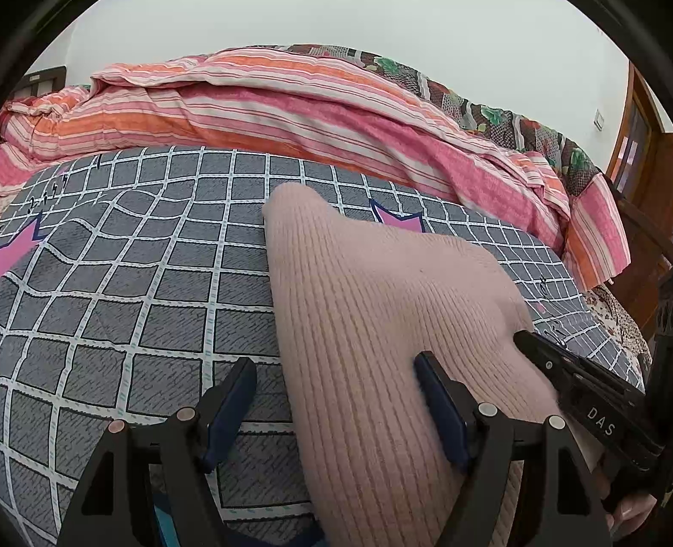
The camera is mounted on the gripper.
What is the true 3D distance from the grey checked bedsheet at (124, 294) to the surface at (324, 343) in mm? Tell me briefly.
approx 134 millimeters

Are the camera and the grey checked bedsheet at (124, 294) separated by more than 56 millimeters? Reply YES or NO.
YES

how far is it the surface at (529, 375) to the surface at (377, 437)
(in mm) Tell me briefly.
Straight line: 106 millimeters.

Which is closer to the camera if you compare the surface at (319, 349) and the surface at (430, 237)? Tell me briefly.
The closer one is the surface at (319, 349).

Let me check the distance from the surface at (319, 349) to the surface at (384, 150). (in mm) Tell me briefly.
It's about 357 millimeters.

